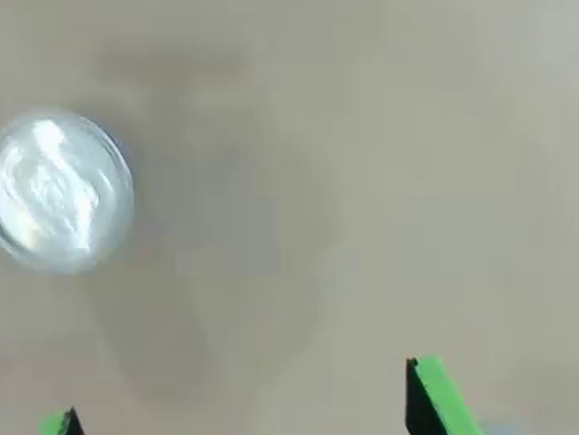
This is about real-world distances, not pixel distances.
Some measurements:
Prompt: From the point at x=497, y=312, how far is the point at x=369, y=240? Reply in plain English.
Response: ~118 millimetres

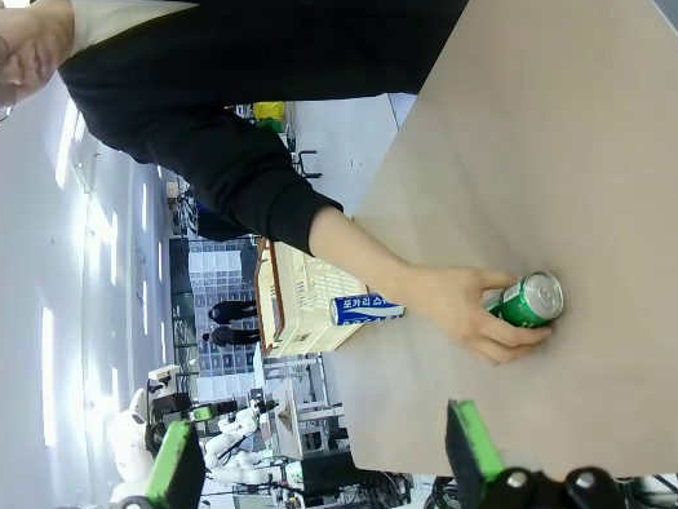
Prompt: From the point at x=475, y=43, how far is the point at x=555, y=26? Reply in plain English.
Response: ~158 millimetres

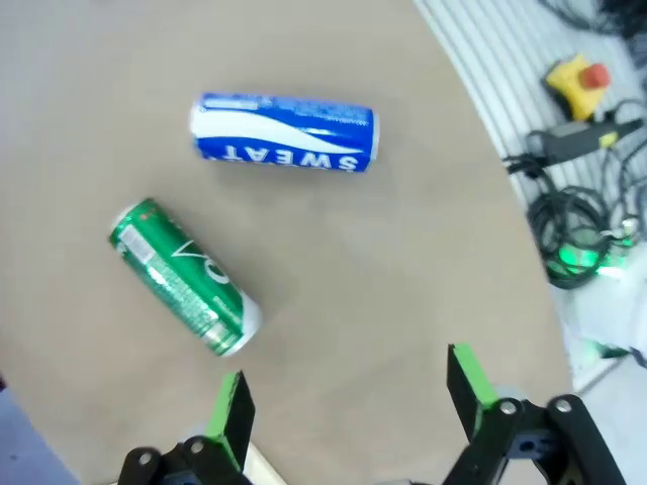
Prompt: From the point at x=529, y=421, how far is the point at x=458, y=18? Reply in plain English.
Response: ~530 millimetres

